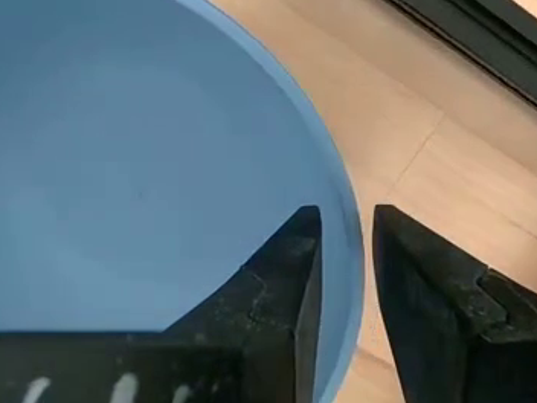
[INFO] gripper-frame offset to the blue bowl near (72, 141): 86 mm left, 3 mm up and 54 mm forward
